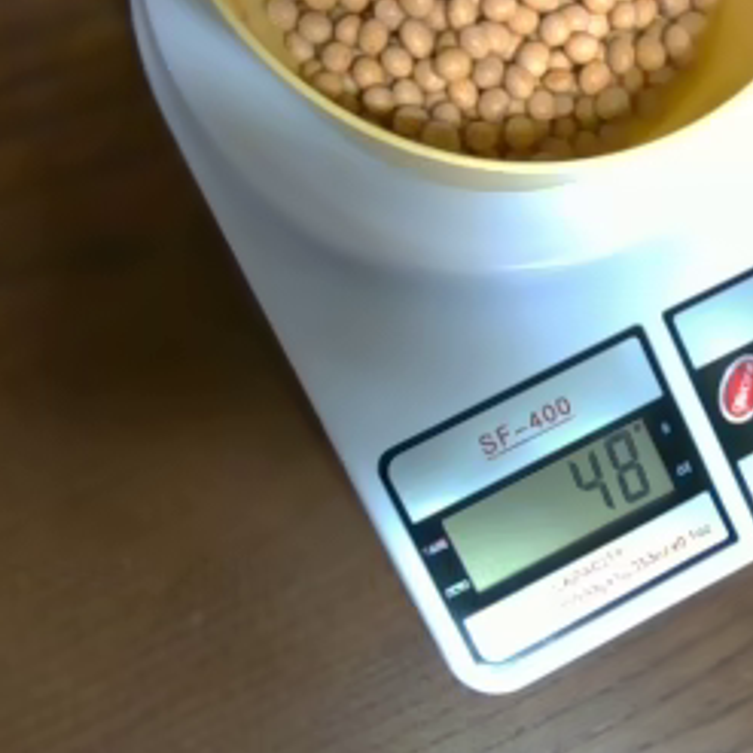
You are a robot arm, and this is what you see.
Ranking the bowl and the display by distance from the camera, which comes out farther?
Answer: the display
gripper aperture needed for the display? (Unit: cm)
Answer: 1.8 centimeters
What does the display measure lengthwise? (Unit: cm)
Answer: 5.2 centimeters
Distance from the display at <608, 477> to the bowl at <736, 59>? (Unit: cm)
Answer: 9.0 centimeters
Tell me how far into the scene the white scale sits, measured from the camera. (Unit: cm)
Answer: 22.6 centimeters
